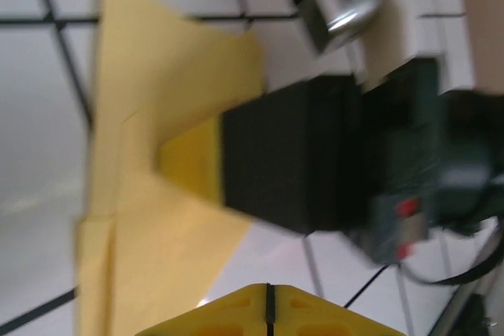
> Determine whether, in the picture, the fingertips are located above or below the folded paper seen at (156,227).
below
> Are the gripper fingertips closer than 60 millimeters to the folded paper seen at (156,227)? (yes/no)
no
